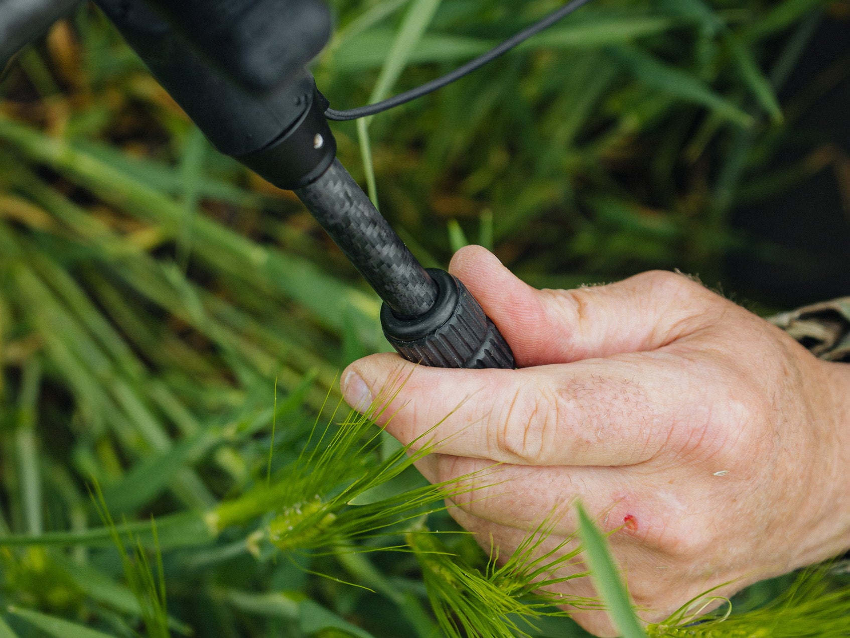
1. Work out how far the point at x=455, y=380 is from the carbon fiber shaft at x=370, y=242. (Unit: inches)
2.1 in
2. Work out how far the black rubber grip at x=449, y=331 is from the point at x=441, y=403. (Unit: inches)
0.9 in
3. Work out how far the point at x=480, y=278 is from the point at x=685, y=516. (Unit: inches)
4.0 in
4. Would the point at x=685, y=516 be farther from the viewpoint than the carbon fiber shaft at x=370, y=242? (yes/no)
yes
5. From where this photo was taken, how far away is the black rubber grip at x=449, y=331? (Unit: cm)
25.6 cm
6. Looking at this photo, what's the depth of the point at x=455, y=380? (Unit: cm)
26.5 cm
